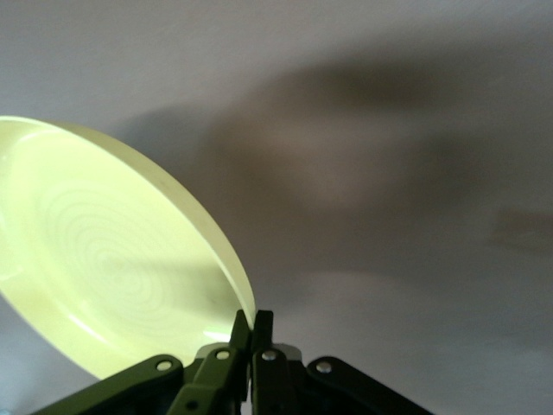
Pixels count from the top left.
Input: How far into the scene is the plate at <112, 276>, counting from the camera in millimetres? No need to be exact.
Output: About 190 mm
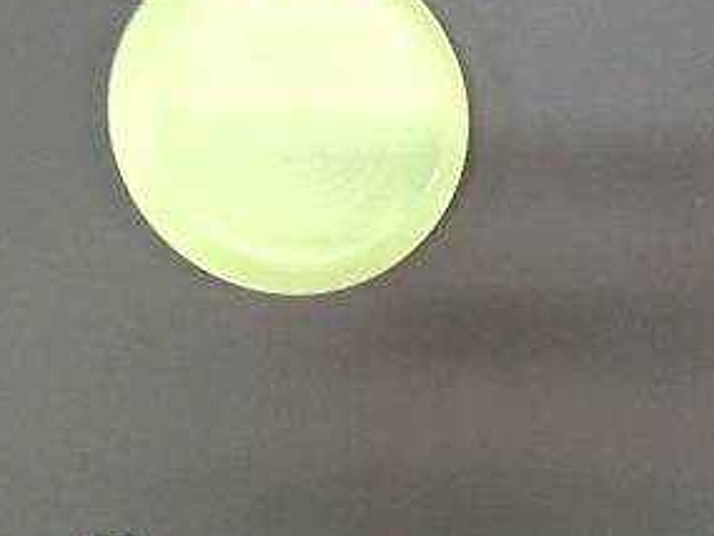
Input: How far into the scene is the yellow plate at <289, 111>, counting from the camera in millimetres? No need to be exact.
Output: About 518 mm
